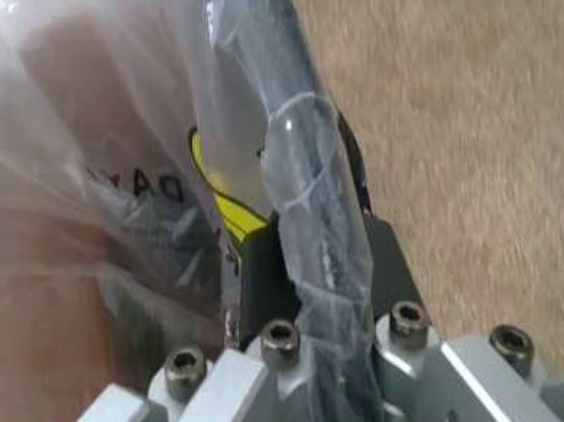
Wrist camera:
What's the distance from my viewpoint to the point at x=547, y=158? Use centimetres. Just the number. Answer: 33.9
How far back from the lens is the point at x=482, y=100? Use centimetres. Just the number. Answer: 36.4
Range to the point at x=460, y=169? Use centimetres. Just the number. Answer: 36.3
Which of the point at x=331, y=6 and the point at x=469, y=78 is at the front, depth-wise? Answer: point at x=469, y=78
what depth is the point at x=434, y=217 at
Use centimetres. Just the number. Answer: 36.7
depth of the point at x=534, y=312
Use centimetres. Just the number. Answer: 33.0
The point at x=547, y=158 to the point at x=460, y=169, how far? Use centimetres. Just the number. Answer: 5.7
